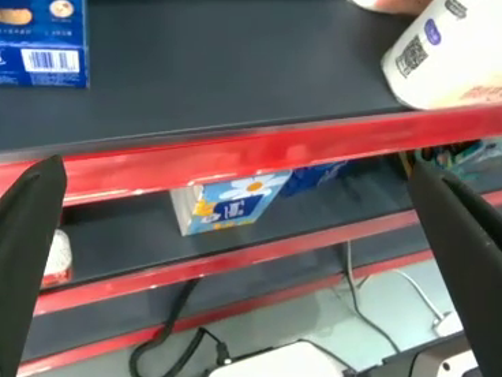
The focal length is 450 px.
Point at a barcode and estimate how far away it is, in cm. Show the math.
Location: (41, 60)
Opposite edges: (23, 60), (78, 60)
Apparent span = 78 - 23 = 55 px
Physical span ≈ 3.9 cm
Distance = focal length * physical span / apparent span = 450 * 3.9 / 55 = 31.9 cm
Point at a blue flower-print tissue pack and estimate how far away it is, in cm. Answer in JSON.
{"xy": [221, 205], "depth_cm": 67.9}
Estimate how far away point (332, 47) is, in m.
0.45
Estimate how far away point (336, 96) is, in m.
0.42
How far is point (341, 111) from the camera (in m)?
0.41
